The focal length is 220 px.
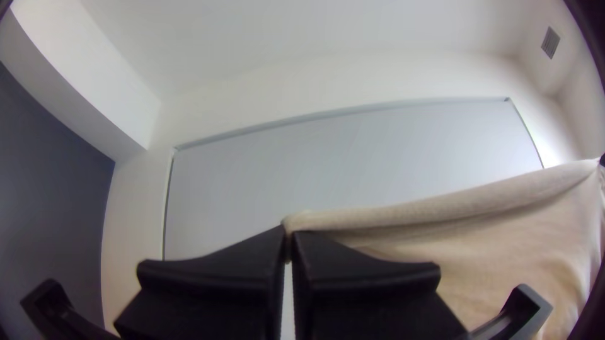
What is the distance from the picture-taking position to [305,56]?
0.968 m

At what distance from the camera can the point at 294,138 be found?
2.776ft

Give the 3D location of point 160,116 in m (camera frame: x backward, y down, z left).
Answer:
(-1.143, -0.358, 0.780)

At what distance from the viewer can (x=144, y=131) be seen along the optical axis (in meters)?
1.027

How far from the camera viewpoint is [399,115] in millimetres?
773

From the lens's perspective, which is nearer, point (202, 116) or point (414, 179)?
point (414, 179)

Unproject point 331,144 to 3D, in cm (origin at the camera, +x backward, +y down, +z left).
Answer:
(-79.5, -11.1, -16.6)

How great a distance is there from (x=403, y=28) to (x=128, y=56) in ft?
4.620

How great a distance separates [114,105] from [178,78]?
38.7 centimetres

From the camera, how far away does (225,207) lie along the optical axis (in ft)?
2.635

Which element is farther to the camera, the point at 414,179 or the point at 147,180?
the point at 147,180

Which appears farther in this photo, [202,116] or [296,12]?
[202,116]

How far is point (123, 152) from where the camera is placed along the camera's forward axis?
1.038 metres

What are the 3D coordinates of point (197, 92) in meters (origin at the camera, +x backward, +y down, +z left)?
(-1.120, -0.471, 0.518)

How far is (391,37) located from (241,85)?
81.3 cm

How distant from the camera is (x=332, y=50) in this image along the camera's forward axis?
0.933m

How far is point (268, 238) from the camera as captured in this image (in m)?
0.078

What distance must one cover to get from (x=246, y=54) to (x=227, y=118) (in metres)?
0.338

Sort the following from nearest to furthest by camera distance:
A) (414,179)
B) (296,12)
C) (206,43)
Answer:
(414,179)
(296,12)
(206,43)

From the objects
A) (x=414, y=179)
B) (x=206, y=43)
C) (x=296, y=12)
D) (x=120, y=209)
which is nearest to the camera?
(x=414, y=179)

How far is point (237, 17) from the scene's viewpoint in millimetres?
753

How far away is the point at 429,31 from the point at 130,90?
1609mm

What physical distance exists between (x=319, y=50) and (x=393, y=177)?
69.8 centimetres
